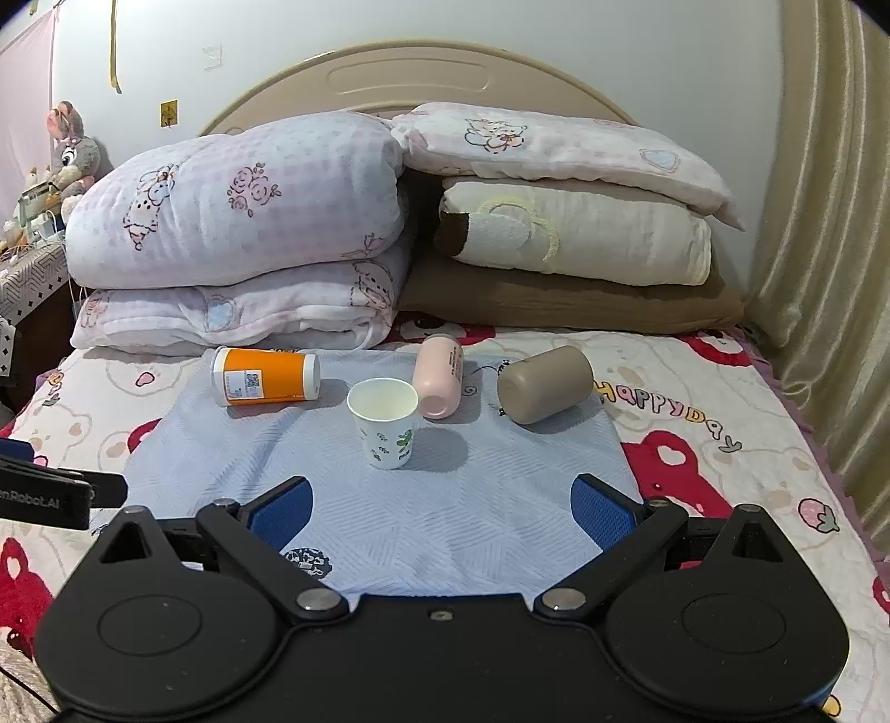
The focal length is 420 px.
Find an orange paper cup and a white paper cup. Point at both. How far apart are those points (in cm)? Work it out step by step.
Orange paper cup: at (245, 375), depth ≈ 48.3 cm
White paper cup: at (381, 405), depth ≈ 44.0 cm
Offset across the image ≈ 18.5 cm
Depth offset = 48.3 - 44.0 = 4.3 cm
Distance = √(offset across the image² + depth offset²) = √(18.5² + 4.3²) = 19.0 cm
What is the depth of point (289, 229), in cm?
51.8
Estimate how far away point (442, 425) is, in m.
0.505
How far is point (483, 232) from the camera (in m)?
0.606
